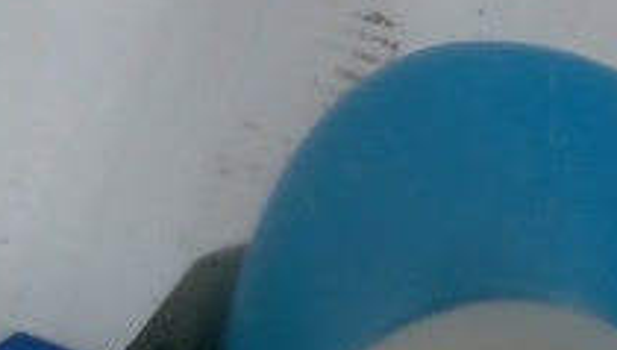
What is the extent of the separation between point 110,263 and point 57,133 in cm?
8.4

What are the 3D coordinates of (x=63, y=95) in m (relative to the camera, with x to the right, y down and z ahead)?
(-0.143, -0.045, 0.400)

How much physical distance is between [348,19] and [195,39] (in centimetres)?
8.8

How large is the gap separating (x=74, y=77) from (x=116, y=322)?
15.2 centimetres

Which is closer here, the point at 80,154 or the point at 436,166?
the point at 436,166

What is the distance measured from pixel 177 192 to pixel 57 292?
105 millimetres

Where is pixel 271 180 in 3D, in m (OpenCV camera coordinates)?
(-0.021, 0.004, 0.388)

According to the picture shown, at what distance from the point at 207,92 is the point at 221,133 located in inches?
0.98

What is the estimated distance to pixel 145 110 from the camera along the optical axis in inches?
15.50

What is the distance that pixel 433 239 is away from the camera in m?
0.074

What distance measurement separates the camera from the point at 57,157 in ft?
1.331

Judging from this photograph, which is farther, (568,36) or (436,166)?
(568,36)

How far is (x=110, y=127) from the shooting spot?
398 mm

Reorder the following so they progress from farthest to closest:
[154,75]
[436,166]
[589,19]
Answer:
[154,75] > [589,19] > [436,166]

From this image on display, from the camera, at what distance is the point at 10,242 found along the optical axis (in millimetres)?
418

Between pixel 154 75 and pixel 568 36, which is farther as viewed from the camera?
pixel 154 75

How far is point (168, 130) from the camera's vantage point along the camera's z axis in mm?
393

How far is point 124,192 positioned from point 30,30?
0.106 meters

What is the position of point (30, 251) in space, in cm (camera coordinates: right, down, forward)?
(-17.3, 4.9, 41.6)

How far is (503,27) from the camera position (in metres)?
0.358

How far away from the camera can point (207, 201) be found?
395mm

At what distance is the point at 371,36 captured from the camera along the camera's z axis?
36.9 centimetres

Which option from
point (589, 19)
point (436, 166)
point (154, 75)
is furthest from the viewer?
point (154, 75)
